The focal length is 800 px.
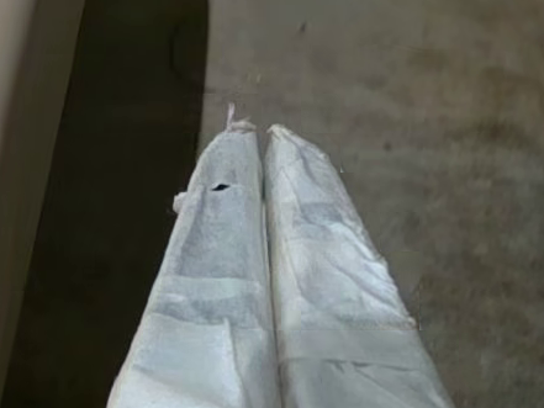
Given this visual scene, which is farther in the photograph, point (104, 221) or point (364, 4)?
point (364, 4)

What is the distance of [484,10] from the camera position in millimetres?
980

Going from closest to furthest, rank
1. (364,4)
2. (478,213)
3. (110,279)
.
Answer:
(110,279)
(478,213)
(364,4)

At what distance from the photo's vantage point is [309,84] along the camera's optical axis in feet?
2.891

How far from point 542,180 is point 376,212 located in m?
0.195

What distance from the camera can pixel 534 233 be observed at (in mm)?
855

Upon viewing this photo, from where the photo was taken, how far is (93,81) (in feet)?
2.716

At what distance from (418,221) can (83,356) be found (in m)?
0.363

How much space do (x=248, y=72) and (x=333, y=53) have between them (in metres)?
0.103

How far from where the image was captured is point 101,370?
2.293 feet

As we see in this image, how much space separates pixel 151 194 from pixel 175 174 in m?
0.033

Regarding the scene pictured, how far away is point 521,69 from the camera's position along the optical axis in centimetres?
95.0

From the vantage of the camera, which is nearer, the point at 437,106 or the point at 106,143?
the point at 106,143

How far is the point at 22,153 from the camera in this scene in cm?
37.5

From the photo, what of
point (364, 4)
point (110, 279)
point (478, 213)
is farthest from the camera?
point (364, 4)

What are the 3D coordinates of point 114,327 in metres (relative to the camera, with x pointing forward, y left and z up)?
(0.720, 0.146, -0.113)

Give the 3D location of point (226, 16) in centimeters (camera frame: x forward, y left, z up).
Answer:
(90.1, 5.4, 21.2)

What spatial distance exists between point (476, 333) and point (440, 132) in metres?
0.225

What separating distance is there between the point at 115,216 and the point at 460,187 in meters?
0.362

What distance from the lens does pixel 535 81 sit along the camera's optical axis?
94.7 cm

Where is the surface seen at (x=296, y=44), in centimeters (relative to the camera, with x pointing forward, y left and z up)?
(90.2, -2.5, 17.8)

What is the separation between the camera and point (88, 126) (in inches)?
31.68
